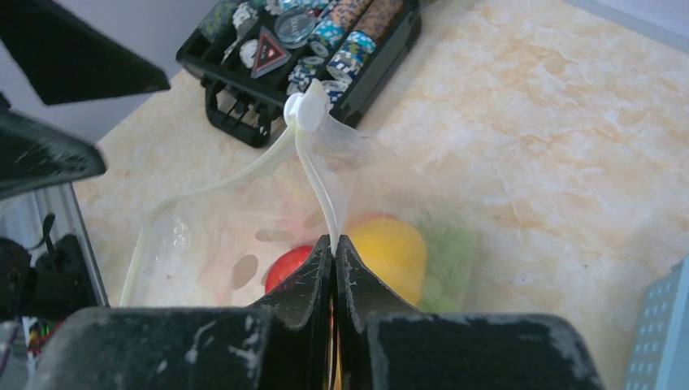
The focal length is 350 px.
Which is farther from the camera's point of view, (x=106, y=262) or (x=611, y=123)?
(x=106, y=262)

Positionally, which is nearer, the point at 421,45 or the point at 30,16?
the point at 30,16

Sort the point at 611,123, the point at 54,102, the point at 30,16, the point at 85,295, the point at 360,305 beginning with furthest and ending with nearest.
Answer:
the point at 85,295 > the point at 611,123 > the point at 54,102 > the point at 30,16 > the point at 360,305

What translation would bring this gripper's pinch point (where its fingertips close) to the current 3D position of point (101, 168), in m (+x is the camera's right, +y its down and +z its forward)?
(-0.093, -0.032, -0.010)

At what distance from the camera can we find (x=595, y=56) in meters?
0.391

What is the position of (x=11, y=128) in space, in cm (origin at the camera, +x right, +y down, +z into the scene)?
(-11.8, -2.4, 12.3)

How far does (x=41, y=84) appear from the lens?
0.200 metres

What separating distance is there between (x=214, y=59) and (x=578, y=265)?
54.2cm

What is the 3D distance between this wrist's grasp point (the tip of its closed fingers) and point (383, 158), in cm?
28.5

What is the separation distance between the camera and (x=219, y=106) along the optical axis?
0.530 meters

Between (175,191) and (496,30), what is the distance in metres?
0.491

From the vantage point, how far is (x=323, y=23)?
0.447 m

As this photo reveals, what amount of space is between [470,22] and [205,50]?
0.400 metres

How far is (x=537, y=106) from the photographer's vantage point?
0.390 metres

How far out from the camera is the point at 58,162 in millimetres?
132

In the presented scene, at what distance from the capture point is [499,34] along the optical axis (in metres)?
0.443

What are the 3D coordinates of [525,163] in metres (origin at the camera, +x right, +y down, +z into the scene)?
(0.191, -0.036, 0.370)

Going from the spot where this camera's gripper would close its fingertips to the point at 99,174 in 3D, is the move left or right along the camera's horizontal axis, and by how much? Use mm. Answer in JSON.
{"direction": "left", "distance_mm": 95}

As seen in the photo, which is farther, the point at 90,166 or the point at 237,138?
the point at 237,138

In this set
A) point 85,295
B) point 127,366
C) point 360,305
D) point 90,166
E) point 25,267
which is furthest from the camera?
point 85,295

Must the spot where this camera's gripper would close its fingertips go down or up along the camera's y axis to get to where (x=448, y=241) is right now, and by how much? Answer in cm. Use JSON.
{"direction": "down", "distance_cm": 2.5}

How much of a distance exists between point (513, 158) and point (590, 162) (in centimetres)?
7.1

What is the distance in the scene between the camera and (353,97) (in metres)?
0.415

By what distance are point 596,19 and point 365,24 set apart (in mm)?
273

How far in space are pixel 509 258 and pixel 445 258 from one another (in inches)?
2.35

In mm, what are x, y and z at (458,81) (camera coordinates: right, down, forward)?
(141, -144, 434)

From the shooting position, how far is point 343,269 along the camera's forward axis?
10.5 cm
